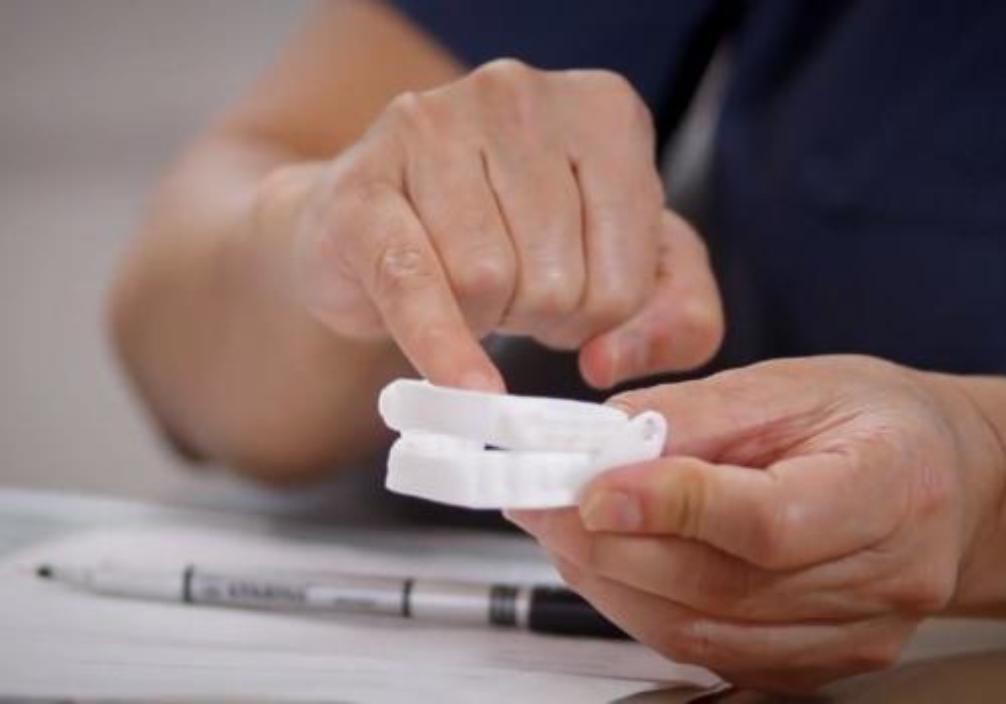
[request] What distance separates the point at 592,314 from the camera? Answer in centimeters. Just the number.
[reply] 43.2
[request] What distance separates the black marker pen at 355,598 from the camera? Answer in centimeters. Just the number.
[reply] 45.5
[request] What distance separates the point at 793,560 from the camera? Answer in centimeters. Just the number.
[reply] 36.6
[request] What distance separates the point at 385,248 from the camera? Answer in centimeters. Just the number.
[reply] 41.8
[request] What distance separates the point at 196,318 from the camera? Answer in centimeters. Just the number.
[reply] 60.0
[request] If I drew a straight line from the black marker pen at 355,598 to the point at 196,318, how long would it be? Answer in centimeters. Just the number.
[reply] 16.6
